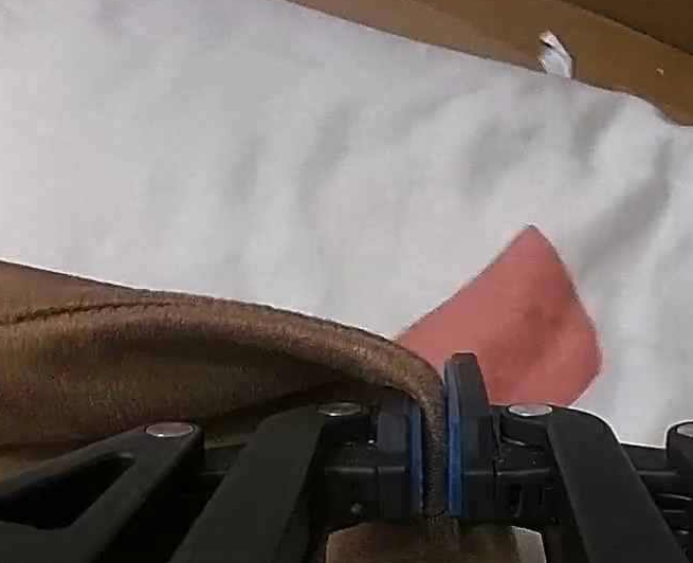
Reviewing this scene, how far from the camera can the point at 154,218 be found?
24.5 cm

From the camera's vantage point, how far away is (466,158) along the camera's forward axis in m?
0.25

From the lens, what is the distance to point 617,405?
0.22 m

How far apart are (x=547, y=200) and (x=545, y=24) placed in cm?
8.8

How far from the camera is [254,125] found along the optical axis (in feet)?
0.85

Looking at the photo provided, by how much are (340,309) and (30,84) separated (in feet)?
0.46

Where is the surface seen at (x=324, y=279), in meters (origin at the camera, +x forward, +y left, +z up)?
(0.237, 0.007, 0.000)

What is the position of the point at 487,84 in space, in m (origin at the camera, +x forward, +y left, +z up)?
(0.261, -0.048, 0.067)

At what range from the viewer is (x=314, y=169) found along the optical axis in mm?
252

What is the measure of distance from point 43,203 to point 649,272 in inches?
7.66

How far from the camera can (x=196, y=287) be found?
0.774 feet

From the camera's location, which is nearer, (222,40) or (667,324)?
(667,324)

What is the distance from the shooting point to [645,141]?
0.805 ft

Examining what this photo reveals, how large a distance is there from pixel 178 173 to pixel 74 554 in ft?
0.64

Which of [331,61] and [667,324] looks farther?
[331,61]

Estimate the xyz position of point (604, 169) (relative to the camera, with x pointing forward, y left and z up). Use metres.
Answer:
(0.244, -0.083, 0.035)

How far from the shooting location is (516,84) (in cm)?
26.0

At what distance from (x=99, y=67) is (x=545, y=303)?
0.570ft

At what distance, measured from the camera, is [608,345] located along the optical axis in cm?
22.5

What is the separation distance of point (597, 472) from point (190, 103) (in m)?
0.21
